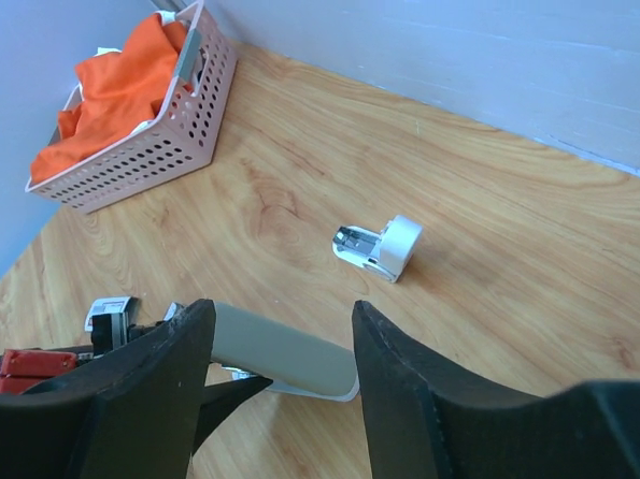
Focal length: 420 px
### Along the gripper's pointing direction, how far is the fingertip plane from the pink basket at (175, 145) (cm)?
30.6cm

### How far must the arm move sideways so the gripper is aligned with the pink basket at (175, 145) (cm)?
left 13.0cm

